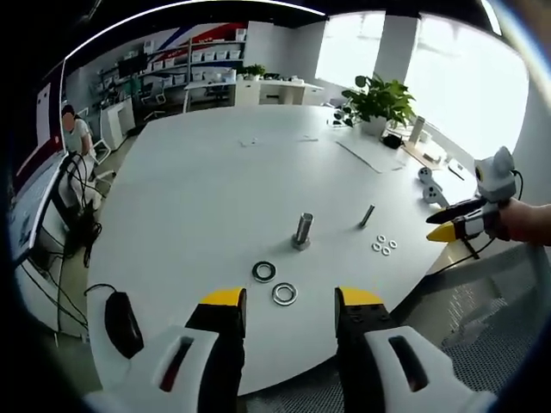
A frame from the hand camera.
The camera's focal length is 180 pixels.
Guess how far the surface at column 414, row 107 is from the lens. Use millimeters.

1803

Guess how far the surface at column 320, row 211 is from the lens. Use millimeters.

382

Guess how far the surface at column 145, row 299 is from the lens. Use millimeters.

190

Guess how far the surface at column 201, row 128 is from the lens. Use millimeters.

654

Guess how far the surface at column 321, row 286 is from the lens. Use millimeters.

262

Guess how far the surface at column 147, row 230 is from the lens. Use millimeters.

280

